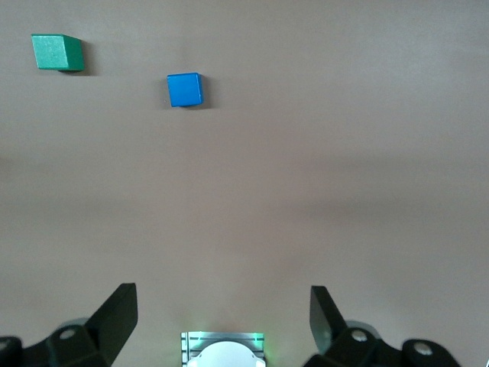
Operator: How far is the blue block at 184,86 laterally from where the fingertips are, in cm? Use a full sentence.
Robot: Measured left/right from the fingertips, the blue block at 184,86 sits 8 cm to the left.
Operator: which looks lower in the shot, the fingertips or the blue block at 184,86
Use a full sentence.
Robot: In the shot, the fingertips appear lower than the blue block at 184,86.
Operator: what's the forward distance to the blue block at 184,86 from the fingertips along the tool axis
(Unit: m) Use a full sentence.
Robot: To be level with the blue block at 184,86, the gripper must still advance 0.32 m.
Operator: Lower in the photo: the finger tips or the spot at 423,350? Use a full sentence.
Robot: The spot at 423,350 is lower in the photo.
